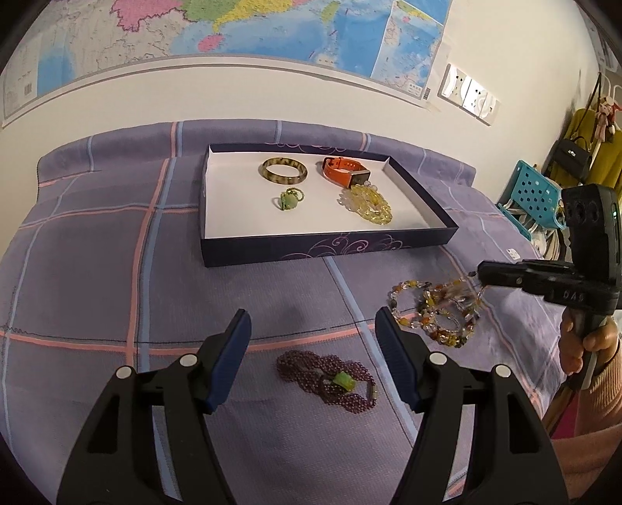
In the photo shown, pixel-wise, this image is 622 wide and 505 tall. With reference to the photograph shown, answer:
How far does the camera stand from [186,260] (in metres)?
0.182

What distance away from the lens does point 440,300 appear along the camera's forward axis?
0.214 m

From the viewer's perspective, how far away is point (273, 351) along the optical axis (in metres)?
0.149

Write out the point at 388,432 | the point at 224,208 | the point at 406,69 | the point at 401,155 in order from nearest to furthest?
the point at 388,432, the point at 224,208, the point at 406,69, the point at 401,155

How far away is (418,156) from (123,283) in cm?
56.6

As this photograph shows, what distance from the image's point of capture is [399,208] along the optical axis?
1.051ft

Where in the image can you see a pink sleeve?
[599, 388]

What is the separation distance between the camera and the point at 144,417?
50 mm

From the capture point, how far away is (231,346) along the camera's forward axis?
0.088 m

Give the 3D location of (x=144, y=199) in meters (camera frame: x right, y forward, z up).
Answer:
(-0.188, 0.215, 0.058)

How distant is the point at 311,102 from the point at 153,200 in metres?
0.298

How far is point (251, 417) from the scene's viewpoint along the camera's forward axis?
0.372 feet

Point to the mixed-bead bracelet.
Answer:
(435, 310)

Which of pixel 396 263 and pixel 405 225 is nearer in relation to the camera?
pixel 396 263

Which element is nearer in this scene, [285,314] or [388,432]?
[388,432]

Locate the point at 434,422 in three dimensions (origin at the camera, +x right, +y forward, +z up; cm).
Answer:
(3.2, 4.5, -4.5)

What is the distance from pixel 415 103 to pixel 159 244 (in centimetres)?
51.4

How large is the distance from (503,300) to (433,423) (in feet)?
0.960

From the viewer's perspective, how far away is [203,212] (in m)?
0.193
